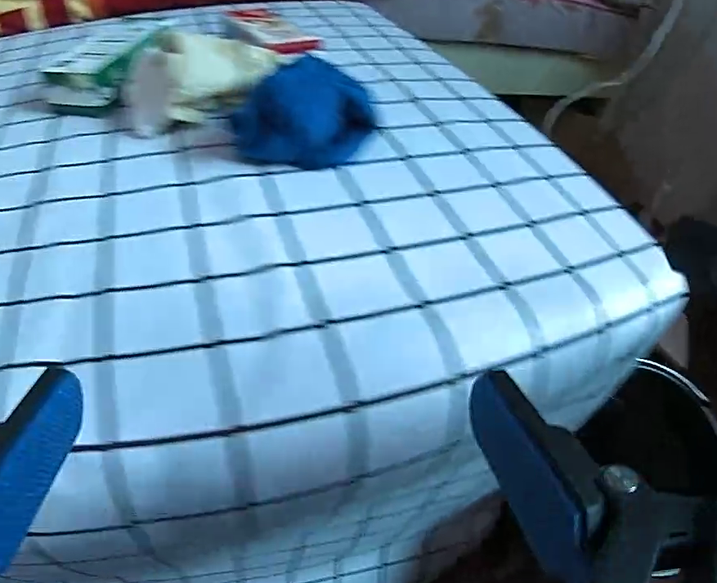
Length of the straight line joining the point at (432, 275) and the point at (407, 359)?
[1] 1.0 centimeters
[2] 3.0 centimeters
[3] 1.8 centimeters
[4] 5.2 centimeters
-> [4]
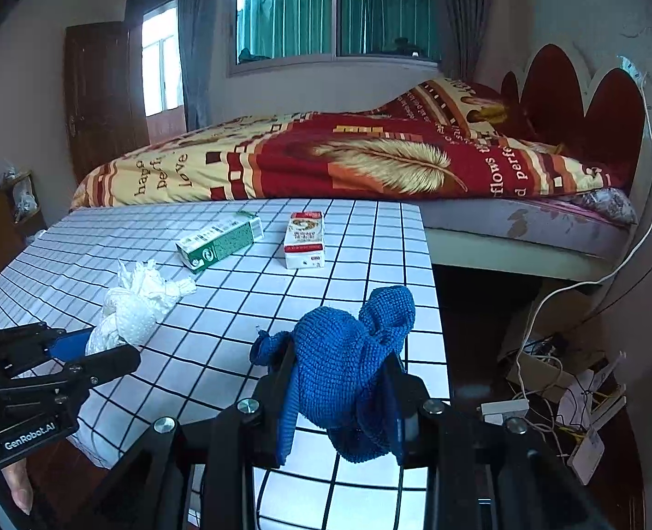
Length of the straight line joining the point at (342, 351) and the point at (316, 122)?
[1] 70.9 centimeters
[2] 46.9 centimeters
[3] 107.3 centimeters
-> [3]
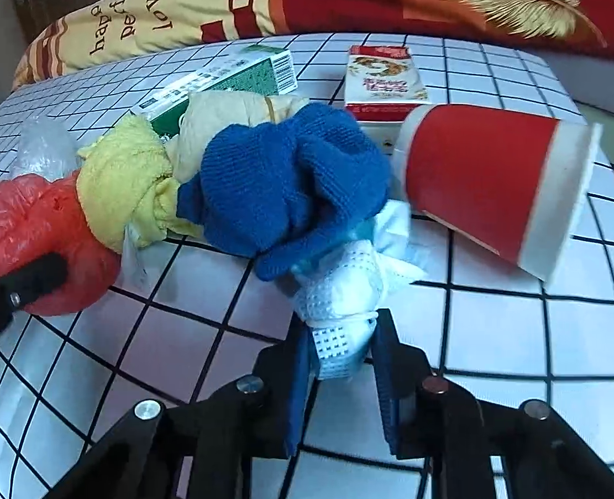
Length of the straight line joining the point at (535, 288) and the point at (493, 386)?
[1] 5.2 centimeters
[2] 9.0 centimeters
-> [1]
